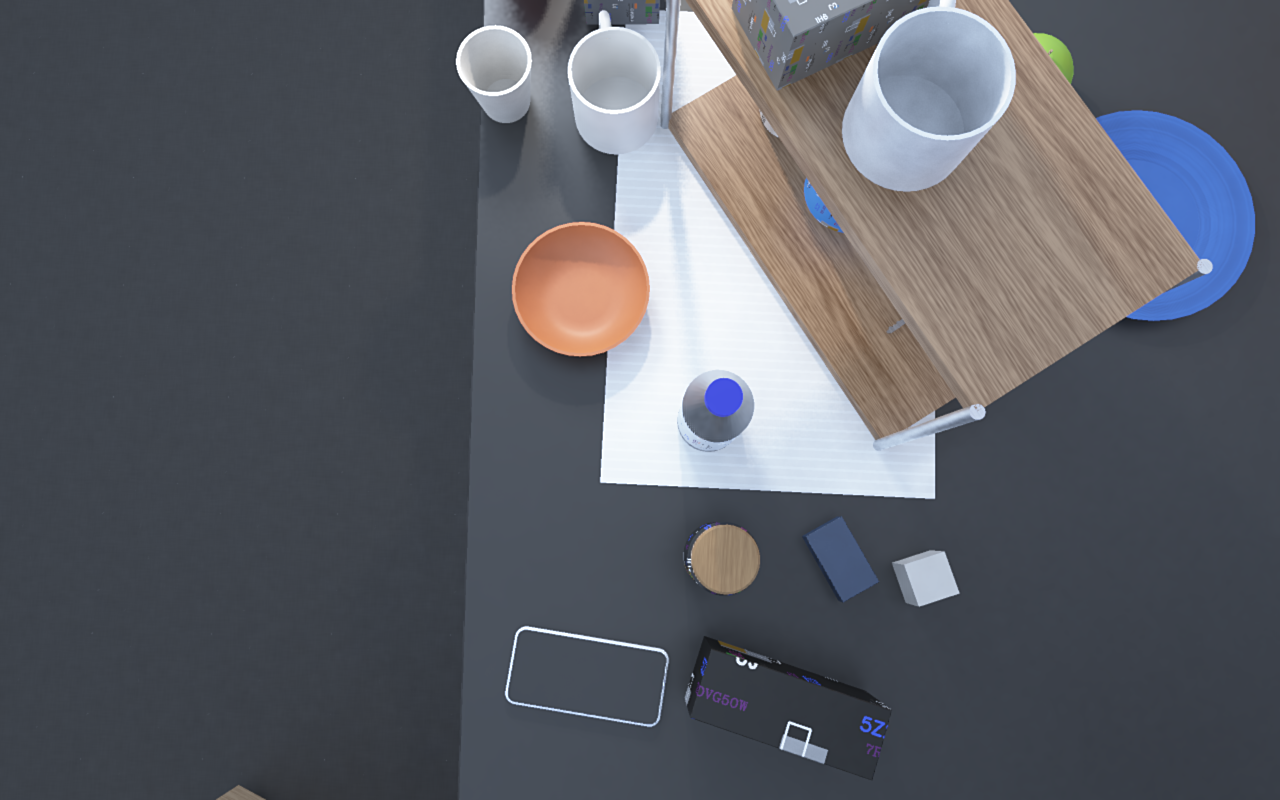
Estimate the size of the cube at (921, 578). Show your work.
Actual span ≈ 4.7 cm
Opposite edges: (900, 586), (950, 569)
Apparent span = √((950 - 900)² + (586 - 569)²) = 53 px
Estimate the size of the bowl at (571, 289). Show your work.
Actual span ≈ 13.4 cm
Opposite edges: (512, 289), (649, 289)
Apparent span = 649 - 512 = 137 px
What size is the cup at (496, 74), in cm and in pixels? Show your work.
Actual span ≈ 7.4 cm
Opposite edges: (459, 74), (530, 74)
Apparent span = 530 - 459 = 71 px
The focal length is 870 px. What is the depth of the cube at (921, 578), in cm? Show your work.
Depth = focal length · actual span / apparent span = 870 · 4.7 / 53 = 77.2 cm
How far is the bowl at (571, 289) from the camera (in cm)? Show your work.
Depth = focal length · actual span / apparent span = 870 · 13.4 / 137 = 85.1 cm
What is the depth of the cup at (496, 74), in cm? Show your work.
Depth = focal length · actual span / apparent span = 870 · 7.4 / 71 = 90.7 cm
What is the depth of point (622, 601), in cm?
83.7
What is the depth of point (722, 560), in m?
0.75
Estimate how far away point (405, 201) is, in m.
1.58
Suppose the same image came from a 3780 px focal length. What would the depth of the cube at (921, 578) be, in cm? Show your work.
Depth = focal length · actual span / apparent span = 3780 · 4.7 / 53 = 335.2 cm
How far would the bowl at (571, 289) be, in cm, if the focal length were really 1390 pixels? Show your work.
Depth = focal length · actual span / apparent span = 1390 · 13.4 / 137 = 136.0 cm
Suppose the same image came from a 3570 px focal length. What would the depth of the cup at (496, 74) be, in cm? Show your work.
Depth = focal length · actual span / apparent span = 3570 · 7.4 / 71 = 372.1 cm
